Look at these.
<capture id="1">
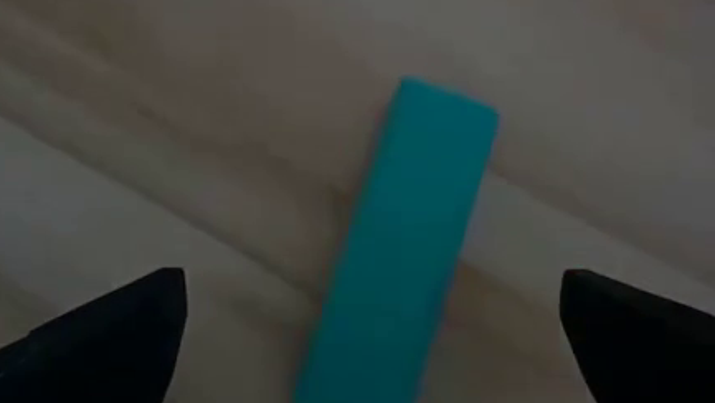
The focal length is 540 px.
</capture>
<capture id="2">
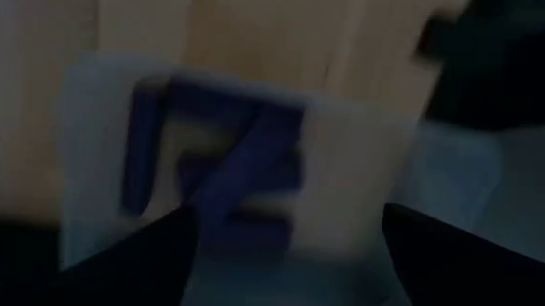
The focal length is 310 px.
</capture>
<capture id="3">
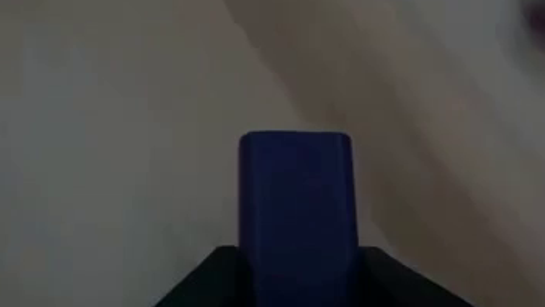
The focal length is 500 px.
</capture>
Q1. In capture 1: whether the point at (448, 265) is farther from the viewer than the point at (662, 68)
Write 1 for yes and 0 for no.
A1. 0

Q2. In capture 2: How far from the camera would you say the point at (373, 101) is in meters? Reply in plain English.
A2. Seen from the camera, the point at (373, 101) lies at a depth of 0.194 meters.

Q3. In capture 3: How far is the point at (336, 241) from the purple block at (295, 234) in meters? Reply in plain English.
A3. The segment joining the point at (336, 241) and the purple block at (295, 234) has a length of 0.008 meters.

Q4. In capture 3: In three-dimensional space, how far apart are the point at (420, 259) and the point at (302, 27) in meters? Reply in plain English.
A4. The straight-line distance between the point at (420, 259) and the point at (302, 27) is 0.087 meters.

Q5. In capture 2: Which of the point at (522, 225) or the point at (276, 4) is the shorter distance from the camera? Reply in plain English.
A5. Out of the point at (522, 225) and the point at (276, 4), closest to the camera is the point at (276, 4).

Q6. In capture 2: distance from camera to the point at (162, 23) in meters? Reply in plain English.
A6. The estimated depth of the point at (162, 23) from the camera is 0.165 meters.

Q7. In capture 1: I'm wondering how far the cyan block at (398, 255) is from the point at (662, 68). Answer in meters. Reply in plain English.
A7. The vector from the point at (662, 68) to the cyan block at (398, 255) has a length of 0.087 meters.

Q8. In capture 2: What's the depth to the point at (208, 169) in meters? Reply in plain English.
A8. The point at (208, 169) appears at a camera distance of 0.178 meters.

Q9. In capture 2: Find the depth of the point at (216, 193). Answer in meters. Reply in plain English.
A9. The z-distance from the camera to the point at (216, 193) is 0.176 meters.

